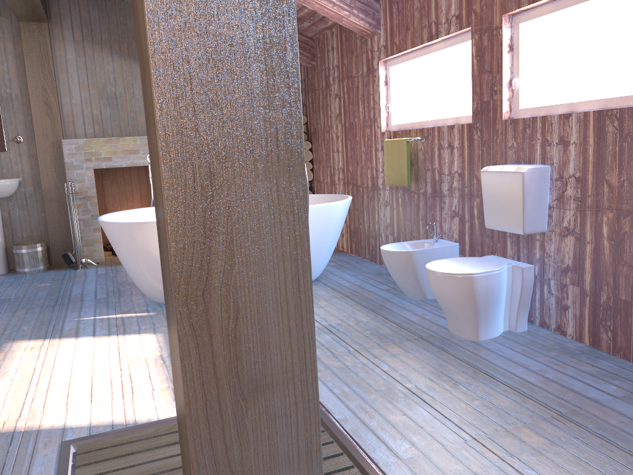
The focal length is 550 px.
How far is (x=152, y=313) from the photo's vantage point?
3.80m

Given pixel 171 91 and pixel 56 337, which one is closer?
pixel 171 91

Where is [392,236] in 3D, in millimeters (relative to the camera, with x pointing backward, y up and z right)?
(-4650, 8, 648)

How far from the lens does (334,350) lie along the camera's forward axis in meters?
2.91

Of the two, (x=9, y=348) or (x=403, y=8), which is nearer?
(x=9, y=348)

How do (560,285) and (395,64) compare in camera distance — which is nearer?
(560,285)

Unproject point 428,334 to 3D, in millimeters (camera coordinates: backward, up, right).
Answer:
(-3070, -545, 625)

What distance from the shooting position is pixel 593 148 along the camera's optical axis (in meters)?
2.62

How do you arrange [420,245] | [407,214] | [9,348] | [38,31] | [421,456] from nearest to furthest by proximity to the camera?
[421,456], [9,348], [420,245], [407,214], [38,31]

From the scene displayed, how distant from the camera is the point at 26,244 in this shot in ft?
18.5

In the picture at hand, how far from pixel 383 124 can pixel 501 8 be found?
1636mm

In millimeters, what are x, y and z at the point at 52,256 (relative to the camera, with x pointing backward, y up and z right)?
(-5786, -206, -2789)

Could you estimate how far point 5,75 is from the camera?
5498mm

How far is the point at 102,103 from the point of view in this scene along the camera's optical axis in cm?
585

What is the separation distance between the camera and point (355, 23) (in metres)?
4.45

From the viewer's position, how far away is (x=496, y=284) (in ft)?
9.39

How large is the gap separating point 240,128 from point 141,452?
1.53 metres

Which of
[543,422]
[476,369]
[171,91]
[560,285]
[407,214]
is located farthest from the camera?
[407,214]

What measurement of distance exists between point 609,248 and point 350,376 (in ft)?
4.49

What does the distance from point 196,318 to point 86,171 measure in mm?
5262

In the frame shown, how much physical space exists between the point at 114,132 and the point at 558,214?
473cm

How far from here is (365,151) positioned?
4979 mm

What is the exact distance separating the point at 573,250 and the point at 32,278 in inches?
185
